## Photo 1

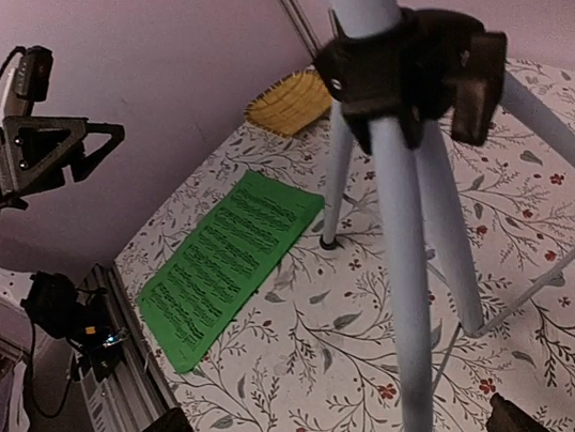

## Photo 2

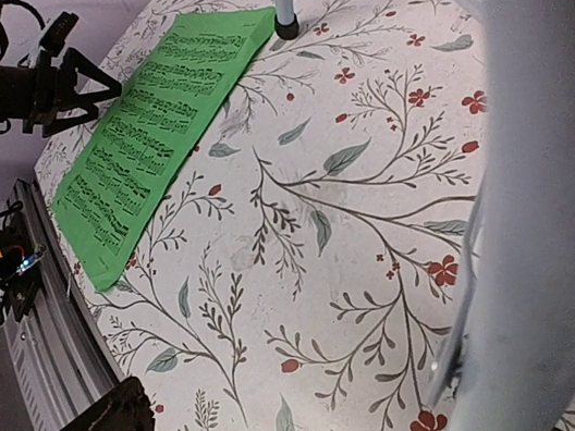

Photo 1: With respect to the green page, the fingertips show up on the right side of the frame.
